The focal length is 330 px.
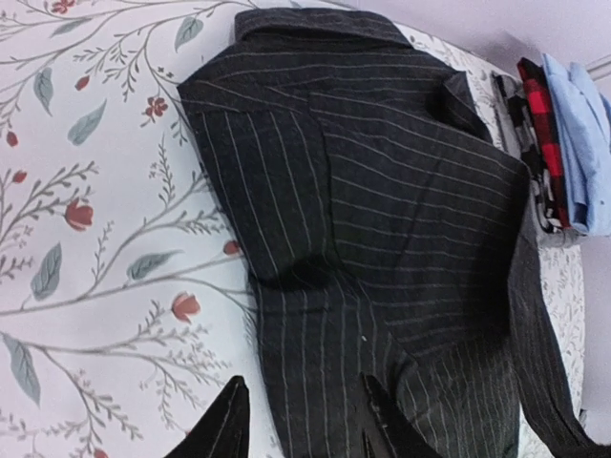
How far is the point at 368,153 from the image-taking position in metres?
0.188

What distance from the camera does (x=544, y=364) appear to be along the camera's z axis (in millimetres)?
188

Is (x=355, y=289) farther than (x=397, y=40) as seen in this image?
No

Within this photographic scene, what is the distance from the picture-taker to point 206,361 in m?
0.160

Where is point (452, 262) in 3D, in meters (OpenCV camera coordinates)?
(0.111, 0.028, 0.224)

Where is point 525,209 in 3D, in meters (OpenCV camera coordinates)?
(0.189, -0.013, 0.232)

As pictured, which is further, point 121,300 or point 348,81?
point 348,81

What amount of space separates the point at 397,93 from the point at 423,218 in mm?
101

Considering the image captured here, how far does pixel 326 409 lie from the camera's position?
0.561 ft

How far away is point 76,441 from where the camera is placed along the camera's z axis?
0.117 m

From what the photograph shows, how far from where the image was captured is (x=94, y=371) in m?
0.131

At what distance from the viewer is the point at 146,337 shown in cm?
14.8

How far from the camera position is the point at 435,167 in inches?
8.46

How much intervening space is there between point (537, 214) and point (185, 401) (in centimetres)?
40.0

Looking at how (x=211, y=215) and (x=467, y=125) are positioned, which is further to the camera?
(x=467, y=125)

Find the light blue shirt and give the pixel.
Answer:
(584,124)

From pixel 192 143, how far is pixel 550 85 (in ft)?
1.260

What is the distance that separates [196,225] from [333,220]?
0.075m
